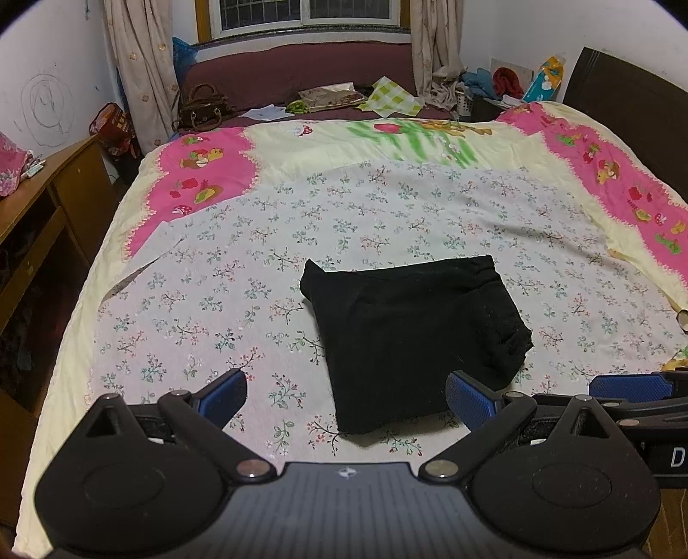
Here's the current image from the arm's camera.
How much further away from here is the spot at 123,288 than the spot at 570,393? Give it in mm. 129 millimetres
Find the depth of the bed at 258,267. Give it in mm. 541 millimetres
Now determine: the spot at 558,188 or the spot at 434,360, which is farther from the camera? the spot at 558,188
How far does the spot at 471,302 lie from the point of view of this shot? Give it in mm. 407 millimetres
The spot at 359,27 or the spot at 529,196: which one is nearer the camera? the spot at 529,196
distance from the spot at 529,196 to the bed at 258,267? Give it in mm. 670 millimetres
